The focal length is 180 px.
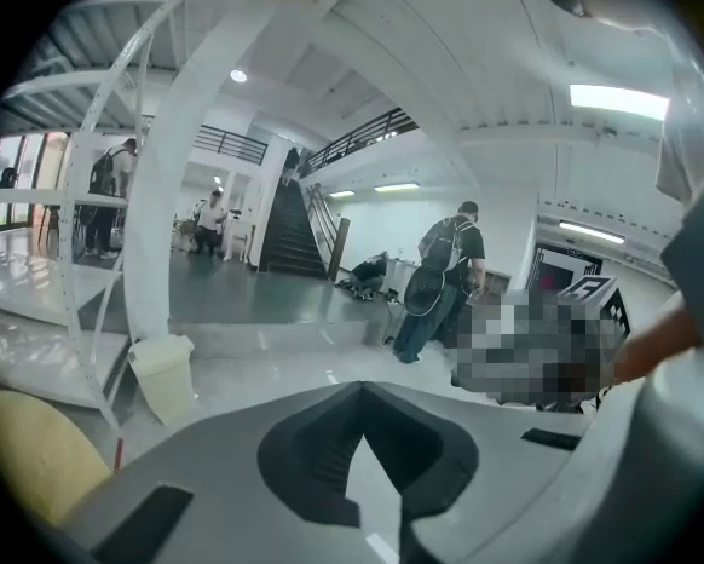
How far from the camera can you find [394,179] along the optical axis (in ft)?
13.072

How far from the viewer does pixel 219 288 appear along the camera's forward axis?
1812 mm

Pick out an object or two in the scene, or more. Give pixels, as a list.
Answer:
- backpack [440,251]

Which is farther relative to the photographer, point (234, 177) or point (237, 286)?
point (234, 177)

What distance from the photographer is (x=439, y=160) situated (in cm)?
261.3

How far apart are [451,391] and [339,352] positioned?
123.9 centimetres

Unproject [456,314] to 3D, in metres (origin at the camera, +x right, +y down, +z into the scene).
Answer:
(1.480, 0.455, 2.322)

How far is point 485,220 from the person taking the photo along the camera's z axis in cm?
269.5

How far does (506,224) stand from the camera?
2.399 meters

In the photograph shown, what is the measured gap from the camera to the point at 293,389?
1201 mm

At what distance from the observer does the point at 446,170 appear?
9.423 ft

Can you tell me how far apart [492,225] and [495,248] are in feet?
1.393

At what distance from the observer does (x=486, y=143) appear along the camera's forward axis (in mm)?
1576

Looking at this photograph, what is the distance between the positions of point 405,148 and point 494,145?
1443mm

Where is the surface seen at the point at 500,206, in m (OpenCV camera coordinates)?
(2.557, -1.354, 2.481)

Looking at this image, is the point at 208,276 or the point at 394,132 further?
the point at 394,132

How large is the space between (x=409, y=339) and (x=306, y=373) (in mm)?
1173

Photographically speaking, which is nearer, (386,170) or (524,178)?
(524,178)
